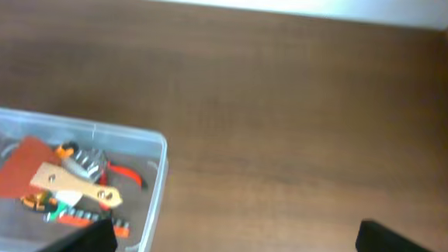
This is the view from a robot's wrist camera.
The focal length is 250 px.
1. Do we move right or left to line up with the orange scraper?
left
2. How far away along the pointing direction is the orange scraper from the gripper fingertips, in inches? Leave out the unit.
9.4
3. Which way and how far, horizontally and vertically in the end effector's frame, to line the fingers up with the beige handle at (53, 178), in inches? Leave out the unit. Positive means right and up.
-10.3, -5.2
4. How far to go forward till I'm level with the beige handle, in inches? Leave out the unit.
9.0
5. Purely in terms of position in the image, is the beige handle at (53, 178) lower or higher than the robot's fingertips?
higher
